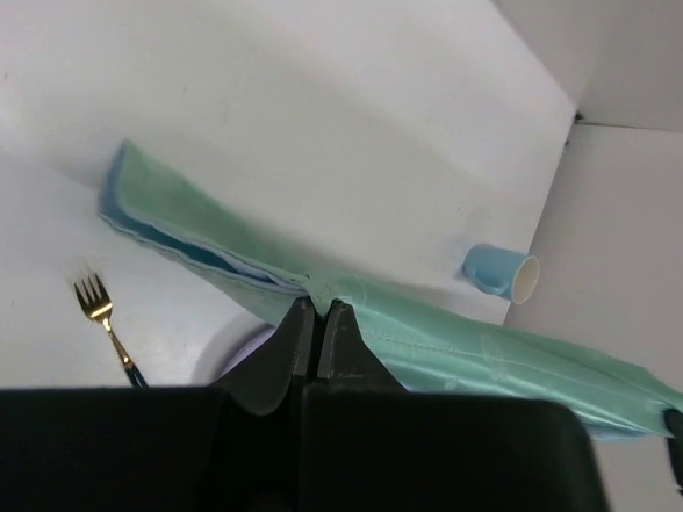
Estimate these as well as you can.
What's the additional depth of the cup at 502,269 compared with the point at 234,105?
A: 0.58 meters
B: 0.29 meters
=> B
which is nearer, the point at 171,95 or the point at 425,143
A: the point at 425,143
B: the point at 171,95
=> B
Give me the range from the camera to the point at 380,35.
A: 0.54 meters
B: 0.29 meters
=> A
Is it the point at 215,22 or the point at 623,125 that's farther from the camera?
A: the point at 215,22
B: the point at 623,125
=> B
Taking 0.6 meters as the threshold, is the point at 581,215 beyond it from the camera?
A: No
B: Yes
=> B
